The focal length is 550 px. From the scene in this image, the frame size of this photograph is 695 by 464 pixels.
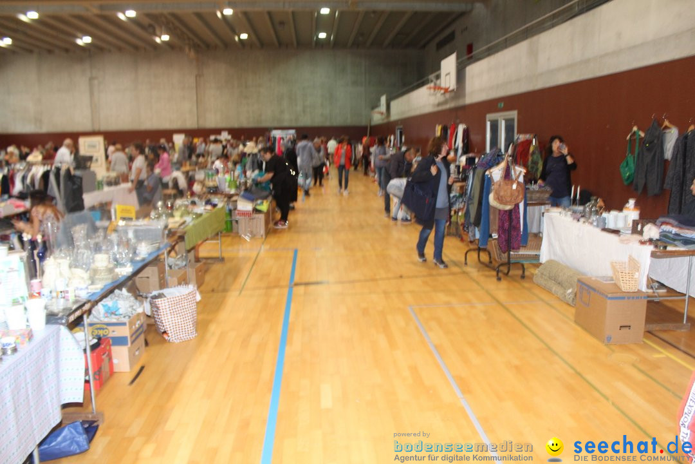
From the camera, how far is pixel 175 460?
2943mm

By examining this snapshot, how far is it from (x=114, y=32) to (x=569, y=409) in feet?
71.9

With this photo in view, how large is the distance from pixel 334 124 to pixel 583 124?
19.5 metres

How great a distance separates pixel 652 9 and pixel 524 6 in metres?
8.09

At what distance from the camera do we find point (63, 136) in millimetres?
25469

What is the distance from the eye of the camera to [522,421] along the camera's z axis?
10.8ft

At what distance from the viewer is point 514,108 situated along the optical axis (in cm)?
1042

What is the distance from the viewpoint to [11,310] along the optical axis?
277 cm

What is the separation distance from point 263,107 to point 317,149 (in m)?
10.3

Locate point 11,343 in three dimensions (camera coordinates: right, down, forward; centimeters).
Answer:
(-157, 52, 260)

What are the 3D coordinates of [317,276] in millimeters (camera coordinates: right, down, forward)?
(-364, 535, 6730)

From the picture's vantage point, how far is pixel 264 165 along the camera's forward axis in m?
11.4

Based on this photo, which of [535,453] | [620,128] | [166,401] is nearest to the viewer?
[535,453]

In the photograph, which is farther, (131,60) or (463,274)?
(131,60)

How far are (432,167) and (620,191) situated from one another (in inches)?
99.3

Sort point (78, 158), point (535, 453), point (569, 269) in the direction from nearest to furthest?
point (535, 453) < point (569, 269) < point (78, 158)

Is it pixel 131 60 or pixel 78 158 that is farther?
pixel 131 60

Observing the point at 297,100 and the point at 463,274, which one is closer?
the point at 463,274

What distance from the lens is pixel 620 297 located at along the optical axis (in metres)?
4.37

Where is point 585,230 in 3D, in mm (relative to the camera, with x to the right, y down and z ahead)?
(2380, -16, 5531)

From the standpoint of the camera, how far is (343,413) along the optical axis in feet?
11.2

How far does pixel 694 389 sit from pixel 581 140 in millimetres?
6588

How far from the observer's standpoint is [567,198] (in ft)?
25.0
